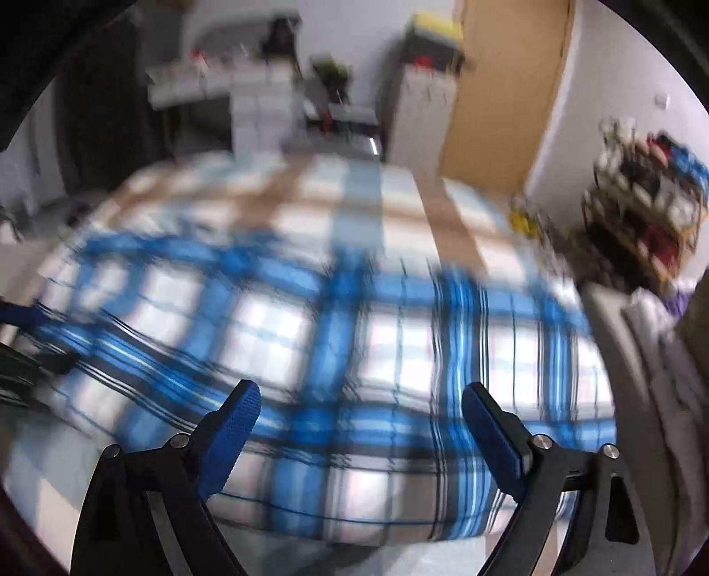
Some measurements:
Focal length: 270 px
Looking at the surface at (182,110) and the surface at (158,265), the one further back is the surface at (182,110).
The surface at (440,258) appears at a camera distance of 28.2cm.
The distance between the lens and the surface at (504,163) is 162.5cm.
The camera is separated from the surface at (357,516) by 10.2cm.
